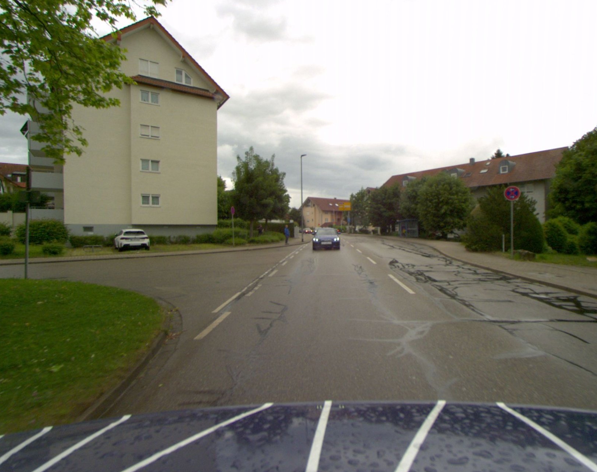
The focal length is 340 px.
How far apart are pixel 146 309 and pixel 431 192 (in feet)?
108

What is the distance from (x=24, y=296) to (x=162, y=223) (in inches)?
901

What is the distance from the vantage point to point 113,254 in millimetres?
21190

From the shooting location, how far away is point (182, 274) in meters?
12.9

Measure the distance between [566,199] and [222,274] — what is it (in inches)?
565

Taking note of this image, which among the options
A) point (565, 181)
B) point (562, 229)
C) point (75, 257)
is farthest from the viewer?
point (562, 229)

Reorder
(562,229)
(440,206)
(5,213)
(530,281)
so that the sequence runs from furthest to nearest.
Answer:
(440,206), (5,213), (562,229), (530,281)

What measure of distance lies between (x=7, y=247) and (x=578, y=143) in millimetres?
54124

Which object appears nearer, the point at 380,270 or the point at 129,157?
the point at 380,270

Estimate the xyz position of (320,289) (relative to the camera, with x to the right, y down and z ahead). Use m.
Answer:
(0.65, 1.43, 8.98)

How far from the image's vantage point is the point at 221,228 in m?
30.6

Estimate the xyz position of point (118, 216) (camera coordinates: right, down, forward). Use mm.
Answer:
(-13914, -1563, 27875)

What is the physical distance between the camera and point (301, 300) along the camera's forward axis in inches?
301

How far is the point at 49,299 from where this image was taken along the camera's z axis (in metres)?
6.96

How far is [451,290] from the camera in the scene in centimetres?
795

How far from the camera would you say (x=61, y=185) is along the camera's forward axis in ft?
89.9

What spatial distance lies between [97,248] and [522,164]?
52.7 metres

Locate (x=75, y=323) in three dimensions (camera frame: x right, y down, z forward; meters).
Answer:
(-3.42, 1.36, 5.60)

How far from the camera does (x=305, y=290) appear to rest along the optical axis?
866 cm

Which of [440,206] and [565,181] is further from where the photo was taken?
[440,206]

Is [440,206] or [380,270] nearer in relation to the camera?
[380,270]

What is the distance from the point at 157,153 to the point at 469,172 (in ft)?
152

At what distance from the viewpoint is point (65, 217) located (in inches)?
1034
